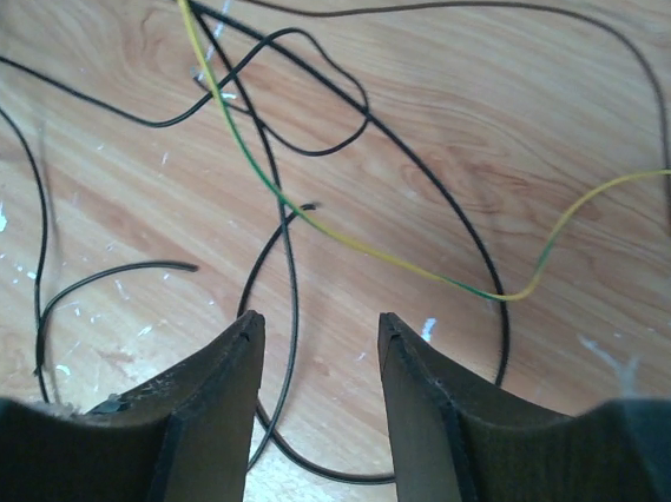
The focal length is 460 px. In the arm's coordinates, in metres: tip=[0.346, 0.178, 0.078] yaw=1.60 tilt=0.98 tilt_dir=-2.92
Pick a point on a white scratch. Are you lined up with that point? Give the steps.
White scratch: at (0, 224)
Where the gripper would land if it went straight down: (348, 317)
Error right in the image ≈ -0.211 m
Error up in the image ≈ 0.053 m
Image right, in the arm's axes = (cos(yaw), sin(yaw)) = (cos(1.60), sin(1.60)) = (-0.029, 1.000)
Image up, in the arm's axes = (-sin(yaw), cos(yaw)) = (-1.000, -0.029)
Move = error right · image right + error up · image up = -0.211 · (-0.029, 1.000) + 0.053 · (-1.000, -0.029) = (-0.047, -0.213) m
New position = tip + move = (0.346, 0.178) + (-0.047, -0.213) = (0.299, -0.035) m
Distance to move = √((-0.047)² + (-0.213)²) = 0.218 m
Lined up (within 0.02 m)? 0.218 ≥ 0.02, so no
